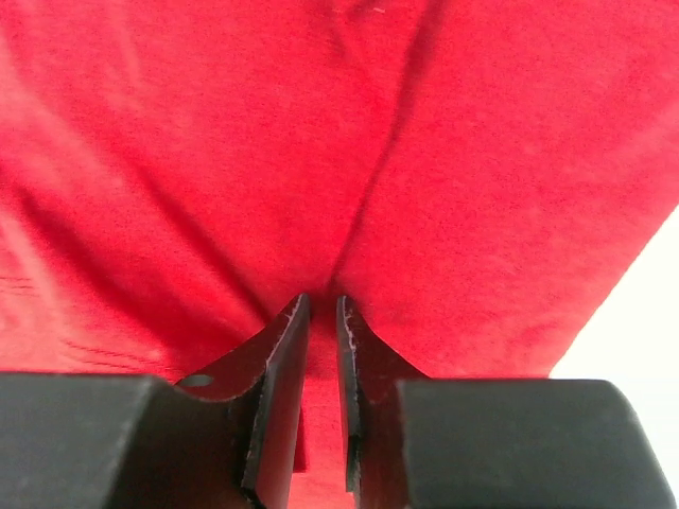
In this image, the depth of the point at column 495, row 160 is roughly 0.115 m.
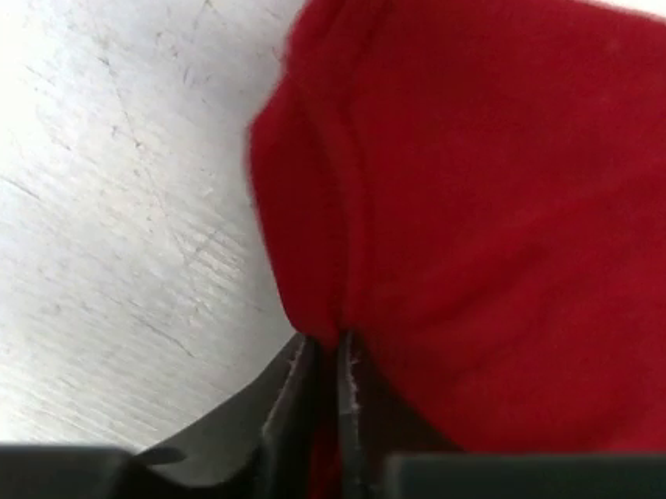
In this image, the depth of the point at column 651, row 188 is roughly 0.134 m.
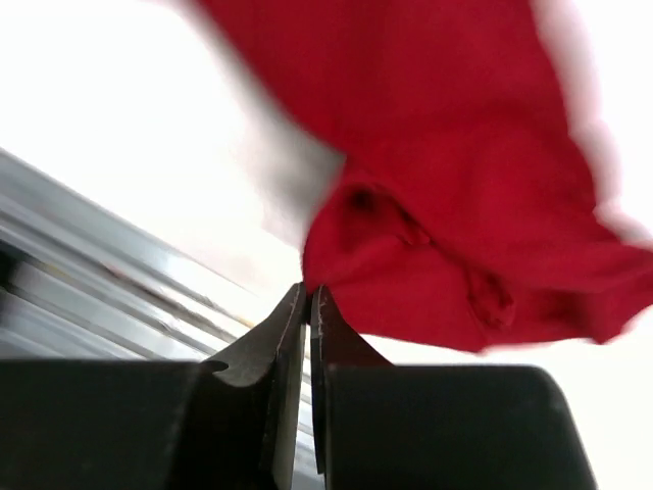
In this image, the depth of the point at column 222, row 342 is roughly 0.333 m.
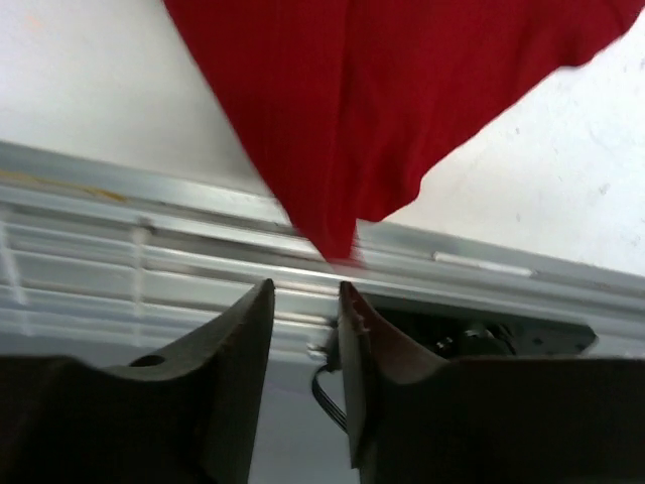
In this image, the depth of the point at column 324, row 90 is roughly 0.167 m.
